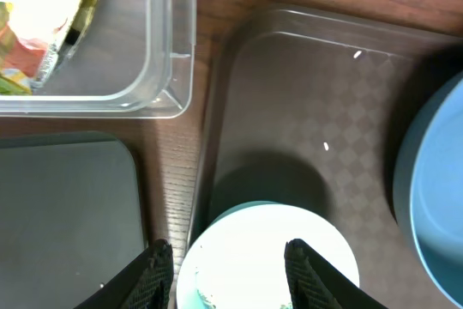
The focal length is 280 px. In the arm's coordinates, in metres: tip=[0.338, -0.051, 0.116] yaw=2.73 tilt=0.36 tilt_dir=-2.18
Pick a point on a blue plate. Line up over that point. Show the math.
Blue plate: pixel (446, 174)
Where the gripper would land: (213, 182)
Offset right in the image ≈ 0.189 m
Offset up in the image ≈ 0.006 m
Image right, in the arm's axes = (cos(yaw), sin(yaw)) = (cos(2.73), sin(2.73)) = (-0.916, 0.400)
Image up, in the arm's axes = (-sin(yaw), cos(yaw)) = (-0.400, -0.916)
Move = offset right * image right + offset up * image up = 0.189 * (-0.916, 0.400) + 0.006 * (-0.400, -0.916) = (-0.176, 0.070) m
Goal = tip + move = (0.338, -0.051) + (-0.176, 0.070) = (0.162, 0.019) m
Length of the move = sqrt((-0.176)^2 + 0.070^2) = 0.189 m
Lined up to begin with (within 0.02 m)? 0.189 >= 0.02, so no
